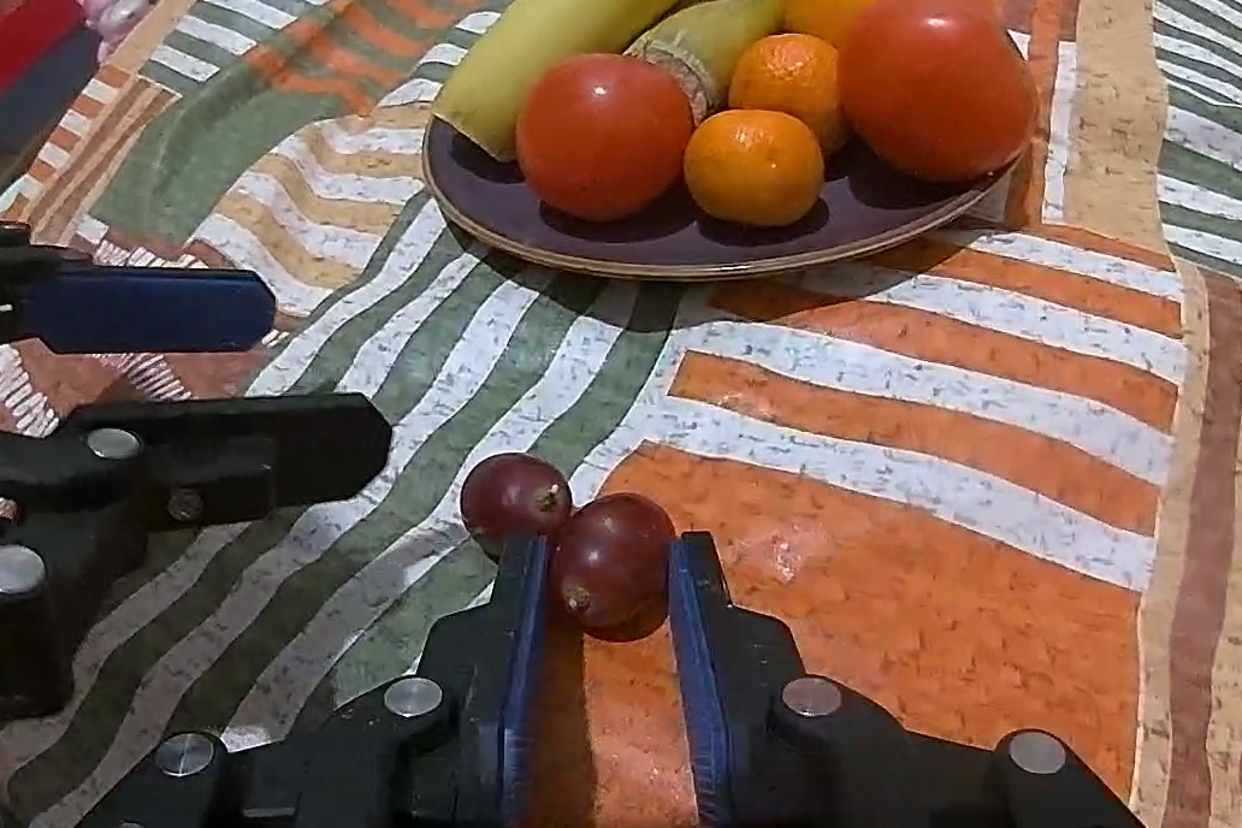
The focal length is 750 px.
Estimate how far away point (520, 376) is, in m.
0.18
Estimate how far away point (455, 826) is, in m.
0.06
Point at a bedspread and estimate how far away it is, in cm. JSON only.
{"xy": [1180, 461], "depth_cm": 12.5}
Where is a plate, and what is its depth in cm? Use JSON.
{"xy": [512, 211], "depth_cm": 20.4}
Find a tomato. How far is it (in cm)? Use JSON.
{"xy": [933, 81], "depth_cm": 14.4}
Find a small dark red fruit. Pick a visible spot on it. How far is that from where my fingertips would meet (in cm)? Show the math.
Where the fingertips would meet: at (606, 582), depth ≈ 12.9 cm
Small dark red fruit: at (512, 494), depth ≈ 12.7 cm
Ahead = object depth − fingertip depth = 12.7 − 12.9 = -0.2 cm
Right of the fingertips ≈ -1.6 cm
Down from the fingertips ≈ -1.6 cm
Total distance = √(ahead² + right² + down²) = √((-0.2)² + (-1.6)² + (-1.6)²) = 2.3 cm
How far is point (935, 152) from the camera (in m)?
0.15
